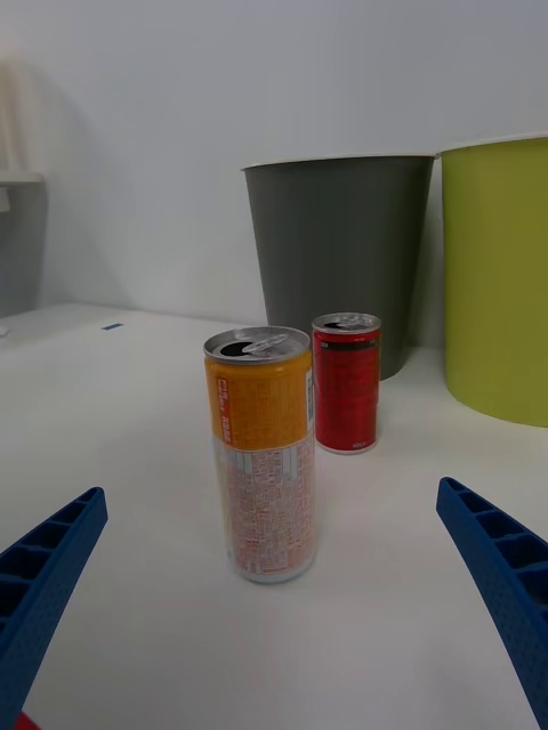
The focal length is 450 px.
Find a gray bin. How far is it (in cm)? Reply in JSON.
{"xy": [347, 234], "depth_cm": 41.8}
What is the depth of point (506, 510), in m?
0.292
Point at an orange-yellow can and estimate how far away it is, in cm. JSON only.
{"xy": [259, 394], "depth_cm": 20.2}
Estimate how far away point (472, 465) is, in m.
0.340
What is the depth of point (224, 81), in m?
0.629
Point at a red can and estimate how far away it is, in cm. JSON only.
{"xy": [347, 356], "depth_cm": 33.2}
